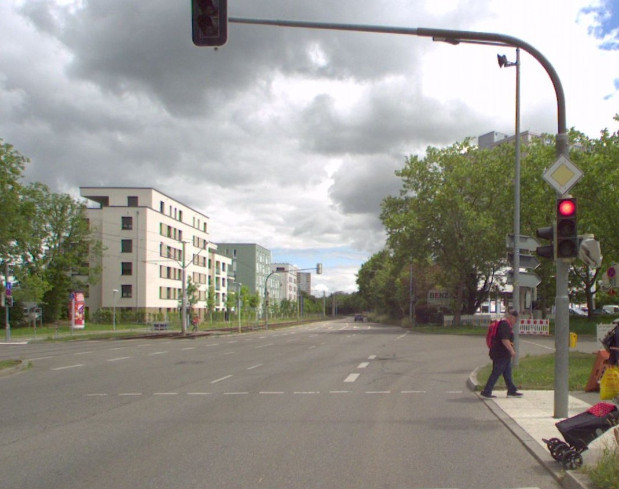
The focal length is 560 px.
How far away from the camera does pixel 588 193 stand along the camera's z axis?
1348 inches

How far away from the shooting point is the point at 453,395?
32.7ft

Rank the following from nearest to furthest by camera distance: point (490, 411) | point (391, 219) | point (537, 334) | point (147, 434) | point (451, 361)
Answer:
point (147, 434)
point (490, 411)
point (451, 361)
point (537, 334)
point (391, 219)

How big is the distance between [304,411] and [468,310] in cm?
4556

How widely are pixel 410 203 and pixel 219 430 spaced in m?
39.9

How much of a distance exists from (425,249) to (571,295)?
19.5m

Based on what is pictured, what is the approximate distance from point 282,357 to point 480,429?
44.0 ft

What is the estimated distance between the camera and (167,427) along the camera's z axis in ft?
26.1

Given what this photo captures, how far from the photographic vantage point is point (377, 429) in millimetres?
7149

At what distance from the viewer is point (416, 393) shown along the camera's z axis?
10.3 meters

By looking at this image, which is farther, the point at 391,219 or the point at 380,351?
the point at 391,219

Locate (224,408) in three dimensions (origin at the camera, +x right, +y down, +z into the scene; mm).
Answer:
(-1356, 2669, 9315)

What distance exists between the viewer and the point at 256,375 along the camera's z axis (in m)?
14.3

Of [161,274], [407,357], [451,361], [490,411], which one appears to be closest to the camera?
[490,411]

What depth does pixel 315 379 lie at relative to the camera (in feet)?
42.3

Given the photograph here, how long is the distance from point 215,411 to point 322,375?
4.83 meters

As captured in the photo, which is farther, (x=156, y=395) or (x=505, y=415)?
(x=156, y=395)

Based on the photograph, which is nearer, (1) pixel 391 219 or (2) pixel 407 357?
(2) pixel 407 357

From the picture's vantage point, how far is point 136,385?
13081 mm

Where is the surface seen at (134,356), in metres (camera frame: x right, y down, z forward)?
(-6.59, 4.31, 22.56)

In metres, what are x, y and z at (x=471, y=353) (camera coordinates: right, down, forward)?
(6.02, 3.92, 19.79)

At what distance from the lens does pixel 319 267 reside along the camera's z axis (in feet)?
177

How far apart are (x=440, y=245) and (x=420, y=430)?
3826 centimetres
